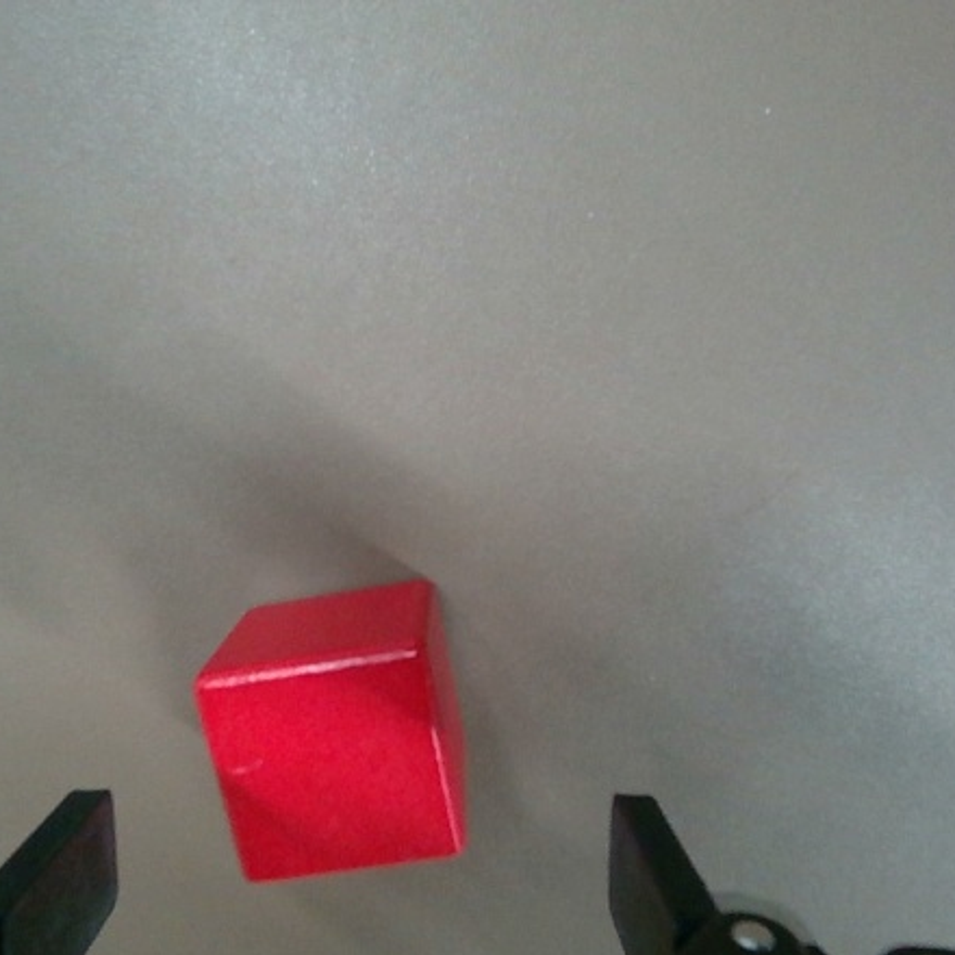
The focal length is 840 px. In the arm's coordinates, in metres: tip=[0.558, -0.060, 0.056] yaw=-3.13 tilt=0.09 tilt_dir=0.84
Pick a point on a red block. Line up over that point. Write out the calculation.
Red block: at (337, 734)
Going straight down, the gripper lands at: (370, 821)
Gap right in the picture ≈ -0.006 m
Gap up in the picture ≈ 0.019 m
Picture right, in the arm's axes = (cos(yaw), sin(yaw)) = (cos(-3.13), sin(-3.13)) = (-1.000, -0.012)
Picture up, in the arm's axes = (-sin(yaw), cos(yaw)) = (0.012, -1.000)
Move = gap right × picture right + gap up × picture up = -0.006 × (-1.000, -0.012) + 0.019 × (0.012, -1.000) = (0.006, -0.019) m
New position = tip + move = (0.558, -0.060) + (0.006, -0.019) = (0.564, -0.079) m
Length of the move = √(0.006² + (-0.019)²) = 0.01992 m
Lined up before the move (within 0.02 m)? 0.01992 < 0.02, so yes
